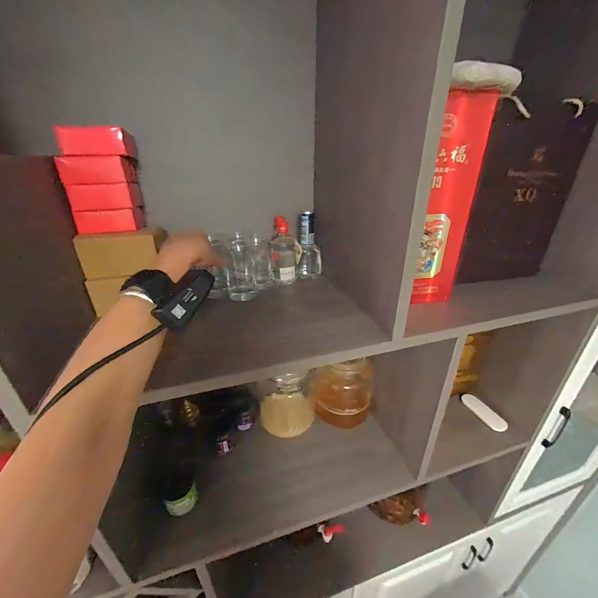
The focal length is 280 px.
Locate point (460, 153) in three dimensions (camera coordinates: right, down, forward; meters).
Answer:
(0.219, -0.198, 0.385)

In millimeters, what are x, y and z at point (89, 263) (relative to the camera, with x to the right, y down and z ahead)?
(-317, -54, 430)

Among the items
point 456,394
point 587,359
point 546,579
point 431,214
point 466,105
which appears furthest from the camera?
point 546,579

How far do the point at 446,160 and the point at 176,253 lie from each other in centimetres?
38.5

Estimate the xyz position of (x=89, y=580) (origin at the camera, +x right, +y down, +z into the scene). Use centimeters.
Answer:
(-33.5, 45.2, 45.4)

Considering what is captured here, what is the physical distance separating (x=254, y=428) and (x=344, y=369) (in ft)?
0.854

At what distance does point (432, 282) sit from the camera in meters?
0.474

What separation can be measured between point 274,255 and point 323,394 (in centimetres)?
35.8

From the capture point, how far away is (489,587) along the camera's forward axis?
112.8 centimetres

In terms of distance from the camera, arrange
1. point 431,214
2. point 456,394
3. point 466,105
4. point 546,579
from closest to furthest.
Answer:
1. point 466,105
2. point 431,214
3. point 456,394
4. point 546,579

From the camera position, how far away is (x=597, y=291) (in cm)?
49.0

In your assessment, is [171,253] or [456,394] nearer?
[171,253]

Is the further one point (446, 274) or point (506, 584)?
point (506, 584)

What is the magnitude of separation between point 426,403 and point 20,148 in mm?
794

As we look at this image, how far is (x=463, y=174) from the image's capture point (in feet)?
1.309

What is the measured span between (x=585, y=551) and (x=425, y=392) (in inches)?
47.78

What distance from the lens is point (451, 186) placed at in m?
0.408

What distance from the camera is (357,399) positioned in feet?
2.159

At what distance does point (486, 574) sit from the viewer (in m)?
1.152

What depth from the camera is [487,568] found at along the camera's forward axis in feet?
3.781

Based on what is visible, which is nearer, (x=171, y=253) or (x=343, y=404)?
(x=171, y=253)

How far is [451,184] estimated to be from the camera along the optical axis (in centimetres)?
40.7

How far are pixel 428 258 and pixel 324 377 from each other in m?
0.369
